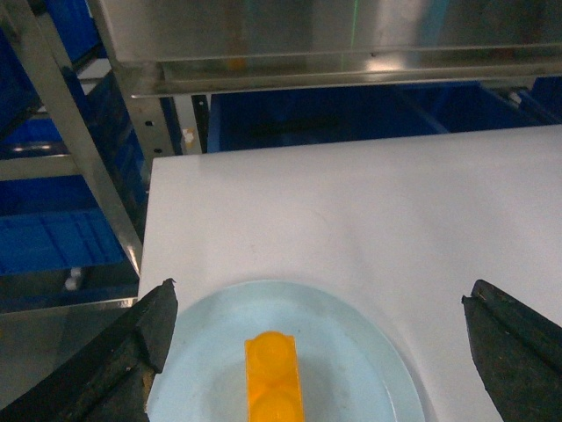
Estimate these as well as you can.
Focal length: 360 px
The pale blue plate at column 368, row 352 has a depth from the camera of 25 cm.
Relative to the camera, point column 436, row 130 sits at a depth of 53 cm.
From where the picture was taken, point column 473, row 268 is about 31 cm away.
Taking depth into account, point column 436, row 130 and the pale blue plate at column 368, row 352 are 40 cm apart.
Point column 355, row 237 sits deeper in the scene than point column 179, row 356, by 8 cm.
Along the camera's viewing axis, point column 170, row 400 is 23 cm out.
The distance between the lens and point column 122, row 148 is 63 cm.
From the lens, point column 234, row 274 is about 30 cm away.
